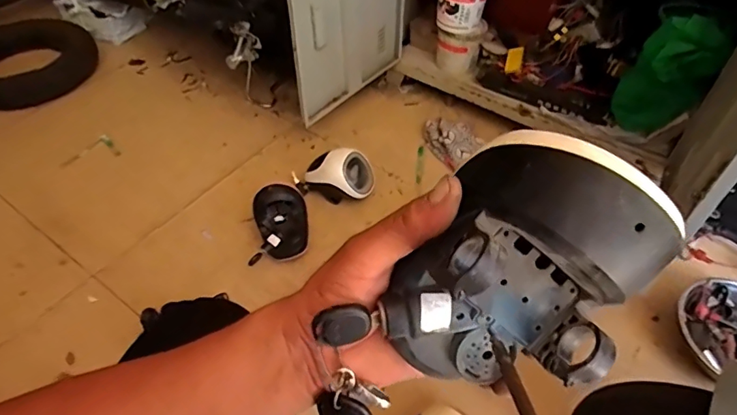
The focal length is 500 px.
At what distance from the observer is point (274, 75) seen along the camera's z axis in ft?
4.636

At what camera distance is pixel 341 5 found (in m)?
1.096

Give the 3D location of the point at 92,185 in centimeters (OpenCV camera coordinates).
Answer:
(-68.2, -5.4, 124.7)

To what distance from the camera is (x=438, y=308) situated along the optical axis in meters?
0.268

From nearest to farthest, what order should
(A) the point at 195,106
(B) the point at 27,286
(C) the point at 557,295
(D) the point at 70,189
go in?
(C) the point at 557,295 → (B) the point at 27,286 → (D) the point at 70,189 → (A) the point at 195,106

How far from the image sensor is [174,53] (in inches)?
59.82

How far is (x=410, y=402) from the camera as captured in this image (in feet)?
2.589

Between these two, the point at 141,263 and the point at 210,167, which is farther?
the point at 210,167

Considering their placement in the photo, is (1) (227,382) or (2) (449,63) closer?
(1) (227,382)

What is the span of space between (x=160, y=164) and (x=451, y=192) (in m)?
1.187

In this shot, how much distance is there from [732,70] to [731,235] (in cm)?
40.2

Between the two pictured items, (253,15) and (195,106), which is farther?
(195,106)

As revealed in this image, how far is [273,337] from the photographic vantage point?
29.4 centimetres

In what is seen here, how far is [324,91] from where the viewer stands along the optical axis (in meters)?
1.189

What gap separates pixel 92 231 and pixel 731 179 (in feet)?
4.106

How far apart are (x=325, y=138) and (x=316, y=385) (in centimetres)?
106.2

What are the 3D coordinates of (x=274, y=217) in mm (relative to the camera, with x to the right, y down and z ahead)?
(-191, 21, 1028)

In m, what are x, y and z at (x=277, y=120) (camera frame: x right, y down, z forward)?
(-0.241, -0.231, 1.337)

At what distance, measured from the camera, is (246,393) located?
0.290 m

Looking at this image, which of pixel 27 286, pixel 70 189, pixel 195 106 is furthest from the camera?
pixel 195 106

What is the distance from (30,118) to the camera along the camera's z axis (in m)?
1.316

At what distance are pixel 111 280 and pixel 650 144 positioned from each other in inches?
46.32

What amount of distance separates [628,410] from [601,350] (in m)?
0.430
